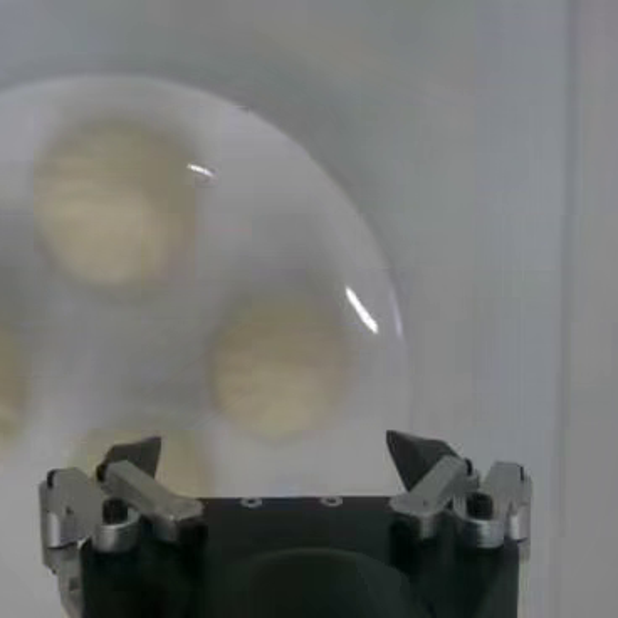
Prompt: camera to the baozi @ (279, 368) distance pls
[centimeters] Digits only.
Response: 33

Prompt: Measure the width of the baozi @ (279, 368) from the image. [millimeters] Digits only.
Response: 86

